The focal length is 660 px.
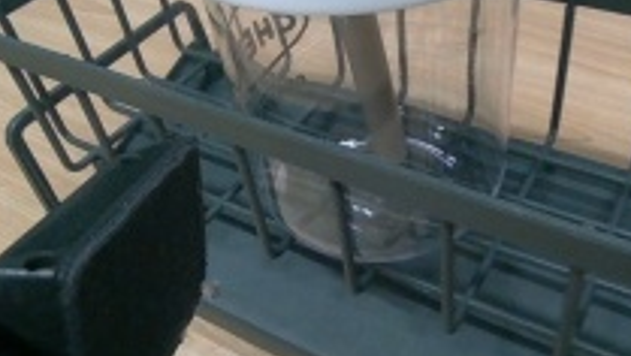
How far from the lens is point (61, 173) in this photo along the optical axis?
0.30 m

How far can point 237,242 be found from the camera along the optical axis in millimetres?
229

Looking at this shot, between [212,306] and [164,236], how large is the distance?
14.2 centimetres

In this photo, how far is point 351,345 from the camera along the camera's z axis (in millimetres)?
199

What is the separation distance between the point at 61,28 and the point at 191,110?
0.26 meters

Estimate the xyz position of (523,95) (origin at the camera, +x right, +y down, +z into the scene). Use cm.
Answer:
(9.5, -3.8, 28.9)

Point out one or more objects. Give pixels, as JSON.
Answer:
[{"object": "dark wire basket", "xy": [70, 37]}]

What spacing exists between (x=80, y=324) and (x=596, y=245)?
0.280ft

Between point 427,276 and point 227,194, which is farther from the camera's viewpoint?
point 227,194

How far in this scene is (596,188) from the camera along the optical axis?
202 mm

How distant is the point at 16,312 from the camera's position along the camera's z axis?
0.215ft

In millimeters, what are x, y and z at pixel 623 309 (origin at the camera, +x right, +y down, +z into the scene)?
(88, 38, 180)

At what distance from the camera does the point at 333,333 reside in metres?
0.20

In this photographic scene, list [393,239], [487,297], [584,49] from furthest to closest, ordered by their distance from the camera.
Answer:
[584,49] → [487,297] → [393,239]

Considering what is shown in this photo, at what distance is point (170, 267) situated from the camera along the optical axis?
85 millimetres

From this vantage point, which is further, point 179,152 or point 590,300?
point 590,300

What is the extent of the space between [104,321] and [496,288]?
0.14m

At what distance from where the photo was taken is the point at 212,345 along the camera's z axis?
0.22m
